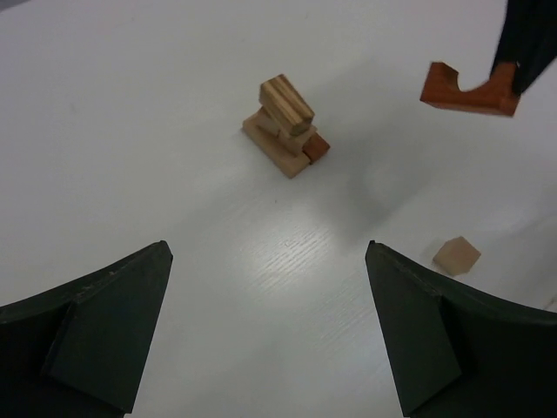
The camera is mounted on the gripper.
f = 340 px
Is it correct to say that the small tan cube at (457,255) sits farther from the camera than the reddish-brown arch block at (467,101)?
yes

If a second camera were placed far out along the first camera's view direction, facing back at it, which object would it see as closer, the small tan cube at (457,255) or the reddish-brown arch block at (467,101)?
the small tan cube

